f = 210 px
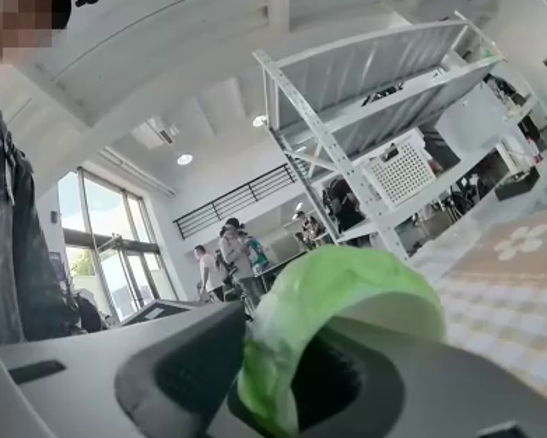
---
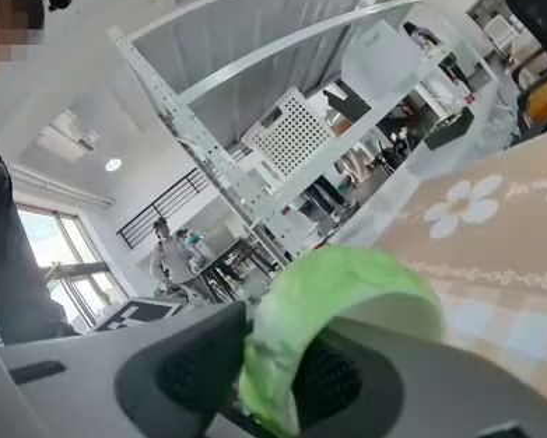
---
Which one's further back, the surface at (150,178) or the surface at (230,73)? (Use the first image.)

the surface at (150,178)

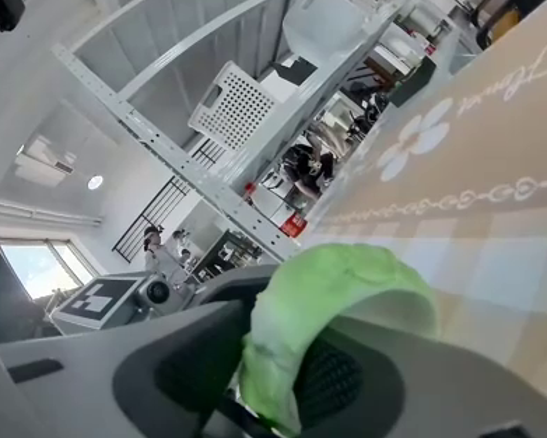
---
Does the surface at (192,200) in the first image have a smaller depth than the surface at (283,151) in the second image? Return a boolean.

false

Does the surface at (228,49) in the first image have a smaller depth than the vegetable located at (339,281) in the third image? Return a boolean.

false

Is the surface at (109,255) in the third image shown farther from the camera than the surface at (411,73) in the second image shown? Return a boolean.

true

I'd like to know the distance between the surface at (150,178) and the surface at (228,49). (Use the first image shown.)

5.23 metres

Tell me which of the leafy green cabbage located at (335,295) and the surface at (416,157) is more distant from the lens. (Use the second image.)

the surface at (416,157)

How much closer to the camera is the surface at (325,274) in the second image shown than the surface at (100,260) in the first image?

3.32 metres

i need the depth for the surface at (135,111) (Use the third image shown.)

0.48 metres

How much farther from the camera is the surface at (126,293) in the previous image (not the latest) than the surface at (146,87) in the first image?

3.33 metres

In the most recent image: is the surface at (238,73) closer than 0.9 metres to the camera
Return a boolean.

true

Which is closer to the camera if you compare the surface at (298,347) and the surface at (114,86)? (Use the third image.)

the surface at (298,347)

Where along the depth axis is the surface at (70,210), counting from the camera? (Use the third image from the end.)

3.21 metres

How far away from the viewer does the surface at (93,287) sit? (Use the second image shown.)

3.84 metres

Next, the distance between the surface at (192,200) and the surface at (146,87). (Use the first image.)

5.26 metres

